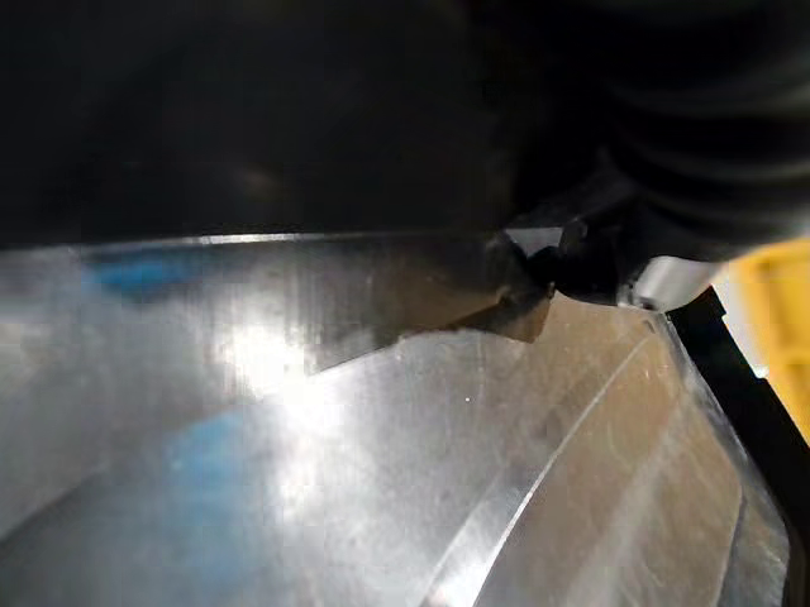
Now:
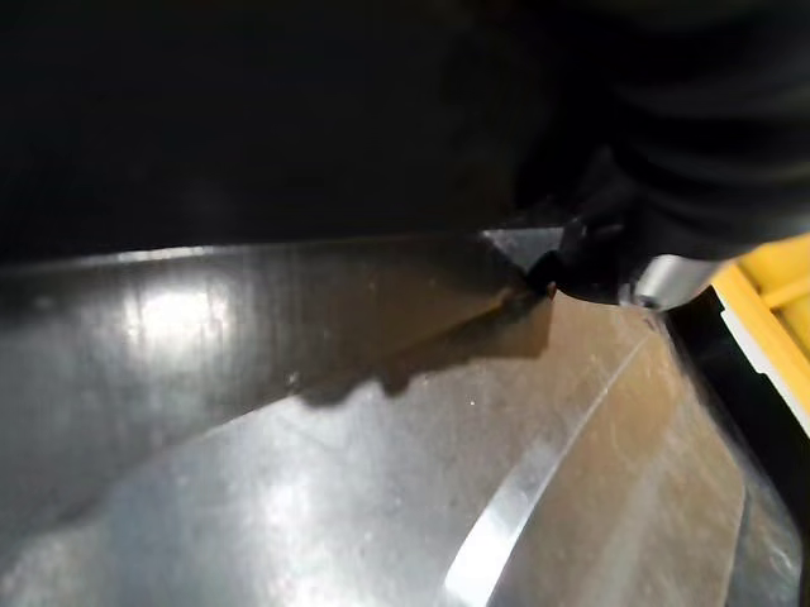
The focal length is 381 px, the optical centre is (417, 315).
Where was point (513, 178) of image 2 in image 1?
on the gripper
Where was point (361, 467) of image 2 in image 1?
moved
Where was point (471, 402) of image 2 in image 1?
moved
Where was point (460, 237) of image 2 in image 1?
on the gripper
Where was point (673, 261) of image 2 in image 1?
on the gripper
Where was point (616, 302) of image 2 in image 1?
on the gripper
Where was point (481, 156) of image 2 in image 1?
on the gripper
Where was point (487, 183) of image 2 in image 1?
on the gripper
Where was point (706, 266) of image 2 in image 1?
on the gripper
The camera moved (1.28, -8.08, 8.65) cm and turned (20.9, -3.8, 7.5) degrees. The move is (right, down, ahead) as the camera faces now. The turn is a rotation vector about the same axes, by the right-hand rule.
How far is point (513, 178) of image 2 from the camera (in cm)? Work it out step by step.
Match in image 1: it moves with the camera, so can't triangulate
Depth by eye ≈ 7.9 cm
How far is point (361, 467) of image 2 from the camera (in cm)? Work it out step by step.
Match in image 1: it moved, so can't triangulate
Depth by eye ≈ 6.6 cm
